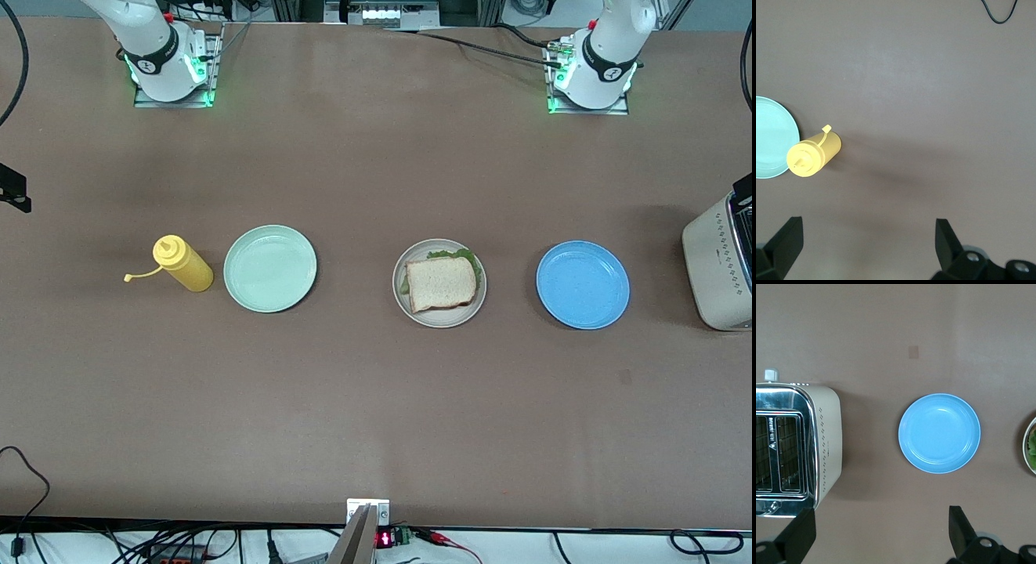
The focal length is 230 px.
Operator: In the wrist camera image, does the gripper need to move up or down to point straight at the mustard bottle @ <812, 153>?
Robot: up
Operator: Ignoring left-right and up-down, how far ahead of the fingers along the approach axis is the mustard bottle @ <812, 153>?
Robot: ~23 cm
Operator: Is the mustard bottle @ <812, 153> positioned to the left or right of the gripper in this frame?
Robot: left
